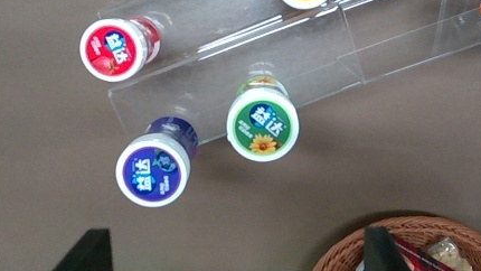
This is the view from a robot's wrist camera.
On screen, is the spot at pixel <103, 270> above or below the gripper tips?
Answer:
below
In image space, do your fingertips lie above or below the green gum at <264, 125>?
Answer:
below
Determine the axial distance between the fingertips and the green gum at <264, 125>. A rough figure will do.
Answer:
roughly 7 inches
